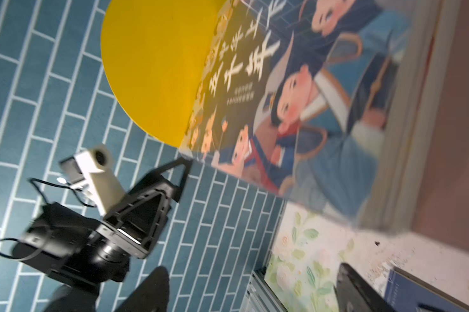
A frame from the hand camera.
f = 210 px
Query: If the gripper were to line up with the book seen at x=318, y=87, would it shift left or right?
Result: right
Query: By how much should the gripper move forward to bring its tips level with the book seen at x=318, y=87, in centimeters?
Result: about 2.6 centimeters
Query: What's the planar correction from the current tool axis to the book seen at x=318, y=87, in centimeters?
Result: right by 2.9 centimeters / up by 7.1 centimeters
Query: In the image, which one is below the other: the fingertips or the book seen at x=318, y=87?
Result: the fingertips
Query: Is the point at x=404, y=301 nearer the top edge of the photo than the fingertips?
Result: no
